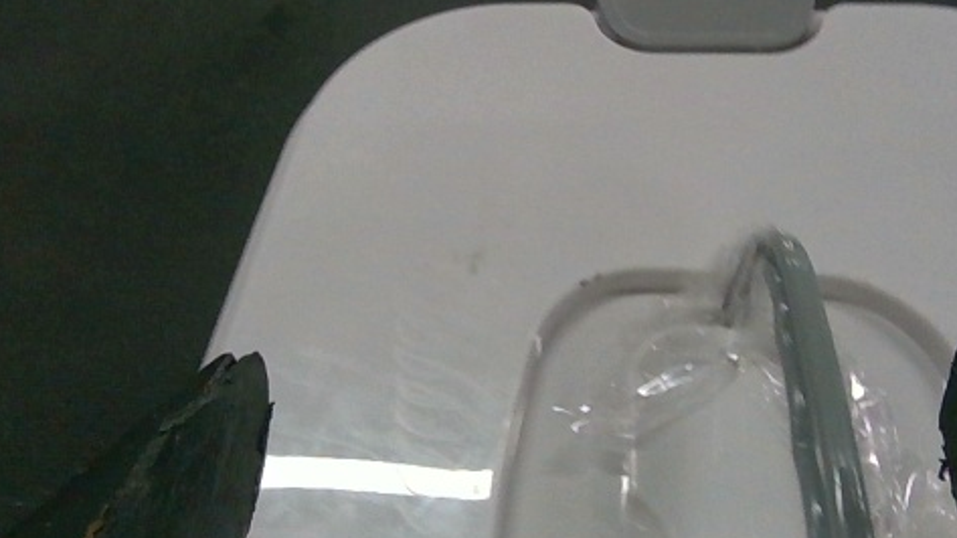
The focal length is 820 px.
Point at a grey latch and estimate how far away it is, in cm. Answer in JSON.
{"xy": [678, 9], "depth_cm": 23.7}
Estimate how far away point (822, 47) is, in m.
0.24
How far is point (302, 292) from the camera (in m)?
0.18
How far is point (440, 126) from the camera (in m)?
0.23
